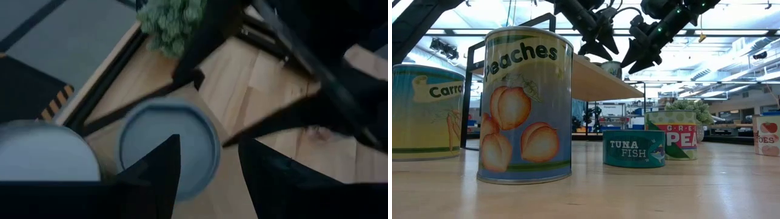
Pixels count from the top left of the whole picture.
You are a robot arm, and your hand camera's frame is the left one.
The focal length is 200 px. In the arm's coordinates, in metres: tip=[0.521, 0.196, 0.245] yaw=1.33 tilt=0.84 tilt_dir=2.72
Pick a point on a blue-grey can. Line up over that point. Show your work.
Blue-grey can: at (164, 124)
Going straight down, the gripper lands at: (205, 154)
Gap right in the image ≈ -0.028 m
Gap up in the image ≈ 0.017 m
Image right, in the arm's axes = (cos(yaw), sin(yaw)) = (cos(1.33), sin(1.33)) = (0.238, 0.971)
Image up, in the arm's axes = (-sin(yaw), cos(yaw)) = (-0.971, 0.238)
Move = gap right * image right + gap up * image up = -0.028 * (0.238, 0.971) + 0.017 * (-0.971, 0.238) = (-0.023, -0.023) m
Goal = tip + move = (0.521, 0.196) + (-0.023, -0.023) = (0.498, 0.173) m
Length of the move = sqrt((-0.023)^2 + (-0.023)^2) = 0.033 m
Lined up before moving (within 0.02 m)? 0.033 >= 0.02, so no
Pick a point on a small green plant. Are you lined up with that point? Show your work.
Small green plant: at (173, 17)
Going straight down, the gripper lands at: (205, 154)
Gap right in the image ≈ -0.025 m
Gap up in the image ≈ 0.238 m
Image right, in the arm's axes = (cos(yaw), sin(yaw)) = (cos(1.33), sin(1.33)) = (0.238, 0.971)
Image up, in the arm's axes = (-sin(yaw), cos(yaw)) = (-0.971, 0.238)
Move = gap right * image right + gap up * image up = -0.025 * (0.238, 0.971) + 0.238 * (-0.971, 0.238) = (-0.237, 0.032) m
Goal = tip + move = (0.521, 0.196) + (-0.237, 0.032) = (0.284, 0.228) m
Length of the move = sqrt((-0.237)^2 + 0.032^2) = 0.239 m
Lined up (within 0.02 m)? 0.239 >= 0.02, so no
